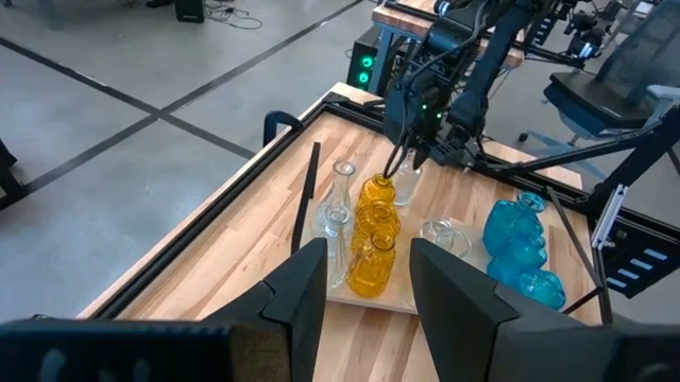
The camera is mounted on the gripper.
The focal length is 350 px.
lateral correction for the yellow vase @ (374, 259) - right
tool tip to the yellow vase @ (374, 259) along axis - 332mm
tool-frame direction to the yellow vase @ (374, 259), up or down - down
